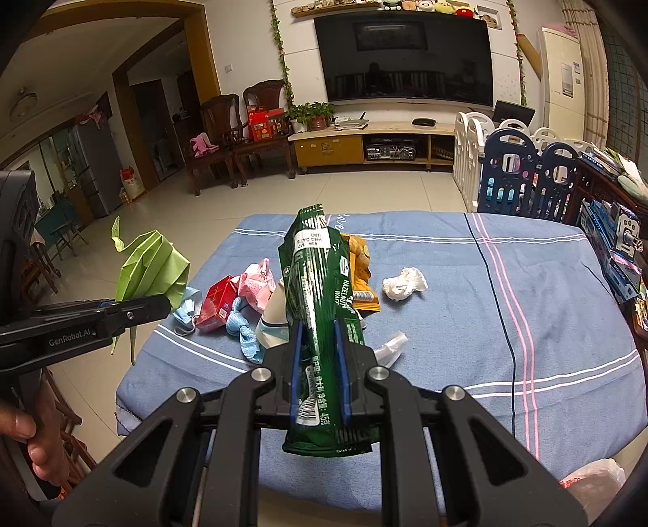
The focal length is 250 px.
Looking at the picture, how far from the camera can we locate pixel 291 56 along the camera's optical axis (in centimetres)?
187.9

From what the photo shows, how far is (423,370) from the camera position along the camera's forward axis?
26.1 cm

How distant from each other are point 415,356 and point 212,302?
306mm

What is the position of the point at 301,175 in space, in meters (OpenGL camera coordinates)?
(-0.186, 0.841, -2.277)

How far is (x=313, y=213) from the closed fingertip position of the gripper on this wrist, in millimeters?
75

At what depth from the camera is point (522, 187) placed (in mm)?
1058

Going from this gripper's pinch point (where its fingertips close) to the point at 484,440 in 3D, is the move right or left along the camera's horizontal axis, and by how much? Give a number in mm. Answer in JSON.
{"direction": "right", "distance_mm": 44}

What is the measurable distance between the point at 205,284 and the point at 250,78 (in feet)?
8.988

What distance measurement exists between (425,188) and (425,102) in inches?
39.95

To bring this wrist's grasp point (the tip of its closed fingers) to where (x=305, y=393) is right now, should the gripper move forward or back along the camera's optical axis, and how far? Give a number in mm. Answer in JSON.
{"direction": "back", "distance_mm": 29}

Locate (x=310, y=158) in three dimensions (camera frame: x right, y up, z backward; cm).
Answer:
(-10.5, 95.9, -214.8)

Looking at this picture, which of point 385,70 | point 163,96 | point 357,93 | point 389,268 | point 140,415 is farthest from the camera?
point 163,96

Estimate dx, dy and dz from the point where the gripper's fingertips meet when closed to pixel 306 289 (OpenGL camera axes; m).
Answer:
(-0.009, 0.023, 0.000)

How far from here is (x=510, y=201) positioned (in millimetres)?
1135

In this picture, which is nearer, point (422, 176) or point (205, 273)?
point (205, 273)

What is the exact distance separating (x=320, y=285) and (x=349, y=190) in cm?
182.3

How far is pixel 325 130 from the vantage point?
2.051 m

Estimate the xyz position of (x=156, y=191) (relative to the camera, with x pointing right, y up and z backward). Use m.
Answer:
(-2.593, 1.129, -3.200)

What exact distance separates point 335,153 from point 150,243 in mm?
2154

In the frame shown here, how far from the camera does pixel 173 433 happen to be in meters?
0.045

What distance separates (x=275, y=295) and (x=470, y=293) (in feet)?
0.949

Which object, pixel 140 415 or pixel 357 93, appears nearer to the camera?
pixel 140 415

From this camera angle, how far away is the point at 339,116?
7.296 feet

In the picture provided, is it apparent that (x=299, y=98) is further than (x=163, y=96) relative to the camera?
No

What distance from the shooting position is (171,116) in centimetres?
353.4

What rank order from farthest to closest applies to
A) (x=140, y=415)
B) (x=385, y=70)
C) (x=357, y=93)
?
(x=357, y=93)
(x=385, y=70)
(x=140, y=415)

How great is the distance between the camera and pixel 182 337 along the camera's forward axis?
352 millimetres
